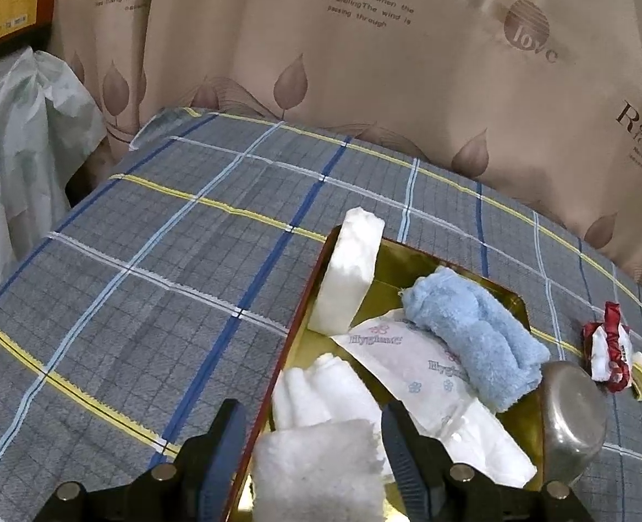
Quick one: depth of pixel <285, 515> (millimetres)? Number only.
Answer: 102
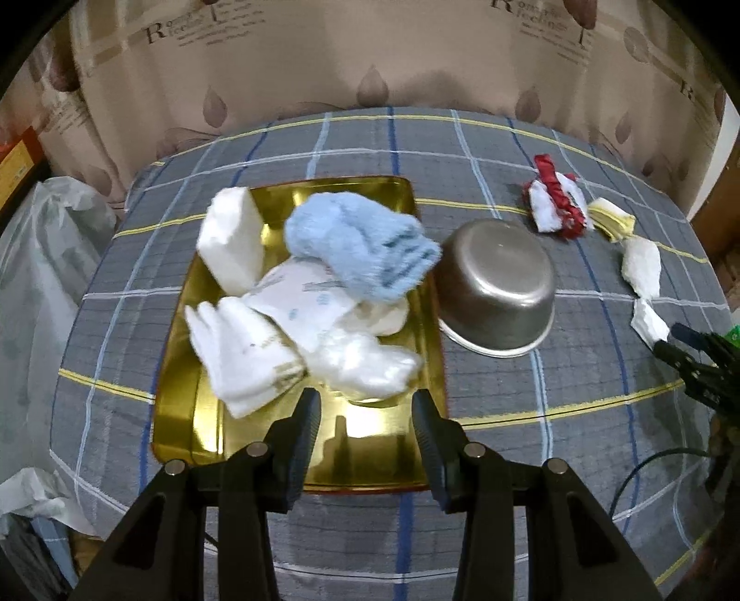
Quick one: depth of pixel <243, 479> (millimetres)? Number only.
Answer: 62
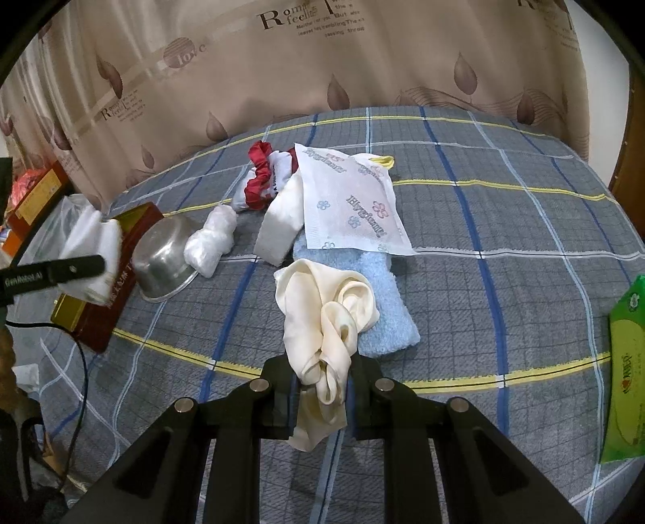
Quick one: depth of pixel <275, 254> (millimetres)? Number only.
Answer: 202
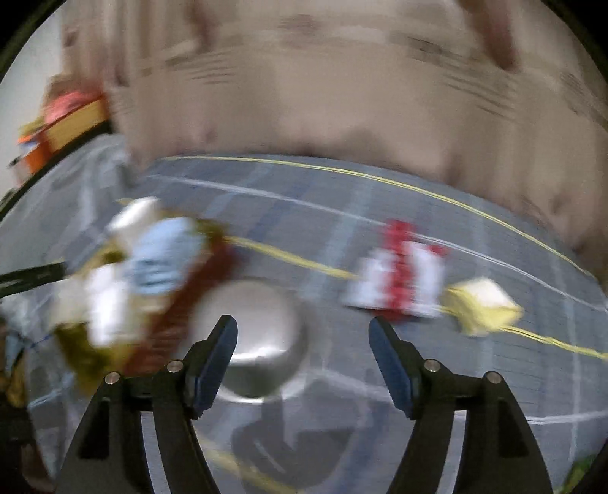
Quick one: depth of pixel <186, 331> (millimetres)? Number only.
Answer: 206
